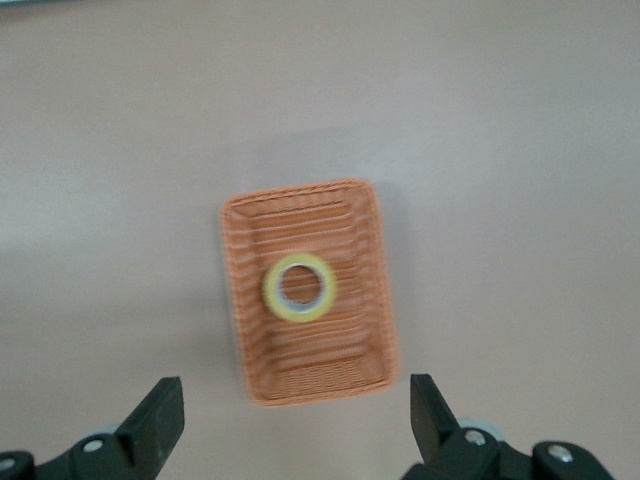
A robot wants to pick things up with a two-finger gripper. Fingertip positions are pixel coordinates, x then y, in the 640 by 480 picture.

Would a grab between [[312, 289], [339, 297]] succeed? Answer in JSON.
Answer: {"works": true}

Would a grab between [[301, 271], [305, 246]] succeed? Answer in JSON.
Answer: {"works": true}

